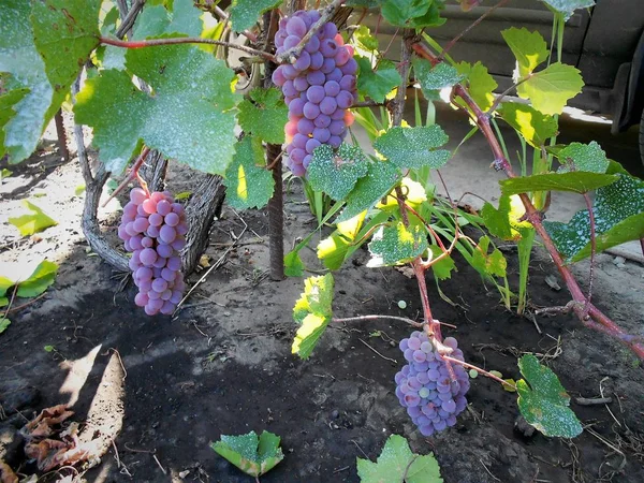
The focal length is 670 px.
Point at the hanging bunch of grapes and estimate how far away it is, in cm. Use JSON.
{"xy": [313, 87], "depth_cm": 74.6}
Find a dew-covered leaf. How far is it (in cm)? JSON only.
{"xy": [162, 112], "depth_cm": 67.2}
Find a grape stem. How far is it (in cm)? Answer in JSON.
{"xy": [183, 41], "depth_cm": 67.7}
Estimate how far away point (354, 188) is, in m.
0.77
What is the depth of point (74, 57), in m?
0.63
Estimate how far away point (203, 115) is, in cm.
65.5
